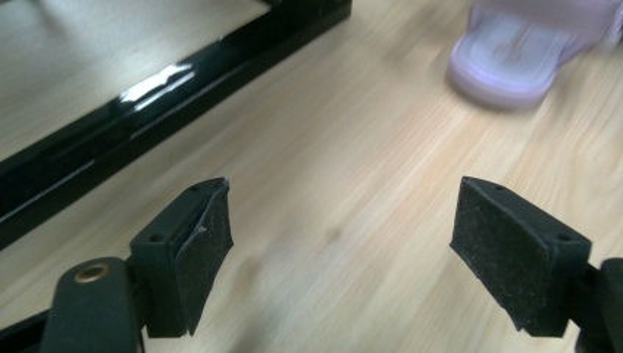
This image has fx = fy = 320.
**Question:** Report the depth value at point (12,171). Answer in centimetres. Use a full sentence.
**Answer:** Along the camera's viewing axis, point (12,171) is 12.9 cm out.

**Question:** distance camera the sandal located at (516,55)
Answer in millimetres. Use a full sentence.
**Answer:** The depth of the sandal located at (516,55) is 185 mm.

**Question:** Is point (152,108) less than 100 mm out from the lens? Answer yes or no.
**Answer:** no

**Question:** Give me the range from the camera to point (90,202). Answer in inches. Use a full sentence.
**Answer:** The distance from the camera to point (90,202) is 5.4 in.

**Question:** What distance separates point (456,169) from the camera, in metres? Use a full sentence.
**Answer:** Along the camera's viewing axis, point (456,169) is 0.152 m out.

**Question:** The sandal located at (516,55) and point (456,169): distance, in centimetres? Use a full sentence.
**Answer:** The actual distance between the sandal located at (516,55) and point (456,169) is close to 9.1 cm.

